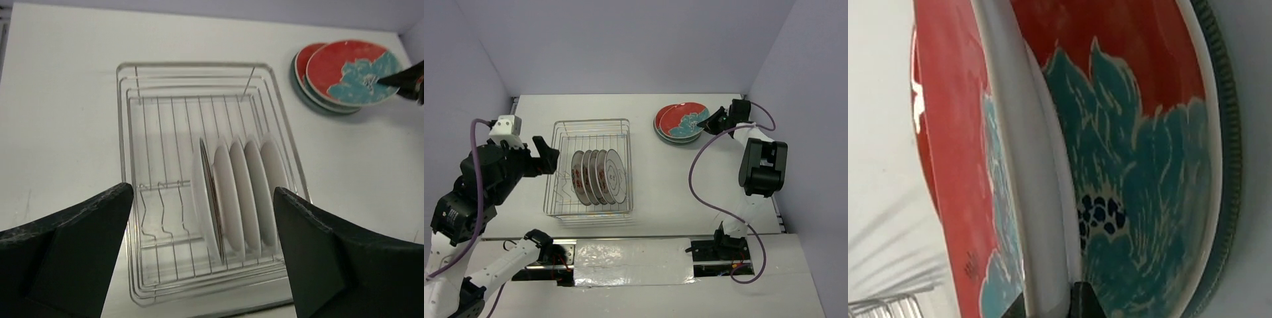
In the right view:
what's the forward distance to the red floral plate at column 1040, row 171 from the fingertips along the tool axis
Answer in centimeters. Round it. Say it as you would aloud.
One centimetre
